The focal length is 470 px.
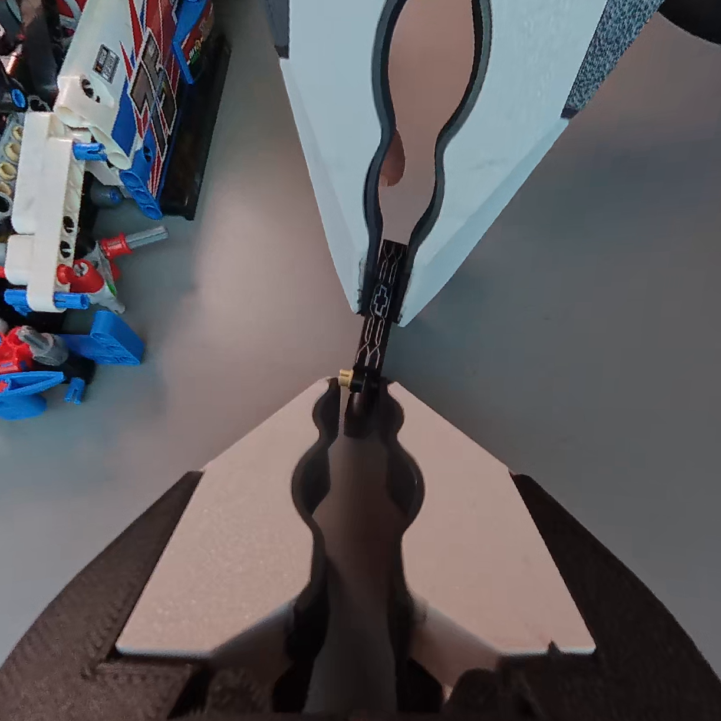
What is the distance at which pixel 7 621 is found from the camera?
0.133m

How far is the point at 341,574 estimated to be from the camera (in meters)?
0.136

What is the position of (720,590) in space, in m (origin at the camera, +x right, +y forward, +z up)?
(0.104, 0.129, -0.067)

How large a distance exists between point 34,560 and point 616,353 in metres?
0.203

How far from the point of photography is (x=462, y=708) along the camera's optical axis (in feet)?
0.168

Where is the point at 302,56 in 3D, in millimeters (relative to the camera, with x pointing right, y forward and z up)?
(-12, 112, 63)

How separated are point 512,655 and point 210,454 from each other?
12.0cm

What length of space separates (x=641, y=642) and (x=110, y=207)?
223 millimetres

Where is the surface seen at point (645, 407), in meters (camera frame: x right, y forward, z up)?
(0.094, 0.156, -0.017)

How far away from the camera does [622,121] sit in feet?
0.695

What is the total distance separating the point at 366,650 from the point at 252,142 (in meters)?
0.201

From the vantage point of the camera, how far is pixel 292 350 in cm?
17.1

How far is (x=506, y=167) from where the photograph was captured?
0.117 meters

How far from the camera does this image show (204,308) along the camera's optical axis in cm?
18.1

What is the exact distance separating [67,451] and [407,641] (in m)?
0.140

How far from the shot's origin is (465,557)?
7.4 cm

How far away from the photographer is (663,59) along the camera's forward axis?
0.226 meters
